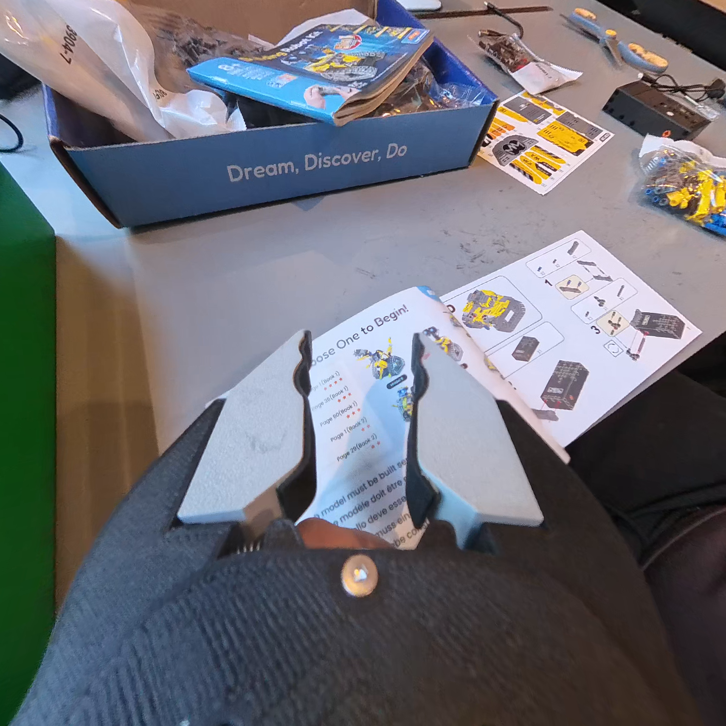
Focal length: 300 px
> The surface at (408, 229) to the surface at (369, 447), how far? Report lengths in m.
0.190 metres
> What's the camera's distance to the surface at (47, 542)? Report lengths in m.
0.135 metres
> What's the distance from my viewpoint to the surface at (438, 55)? Report lengths in m.
0.295 metres
> Which is further off, the surface at (192, 439) or the surface at (401, 110)?
the surface at (401, 110)
> For the surface at (616, 244) and the surface at (369, 447), which is farther from the camera?
the surface at (616, 244)
> Can you tell how far the surface at (408, 229) is from the camera? Report lengths in m.
0.261 metres
> Work out how far the surface at (401, 110) is from the surface at (47, 542). Report lengths in m.
0.352 metres
> How far would I have to move to get from the surface at (192, 439) to the surface at (438, 55) in a straight line? Report lengths in m.
0.402 metres
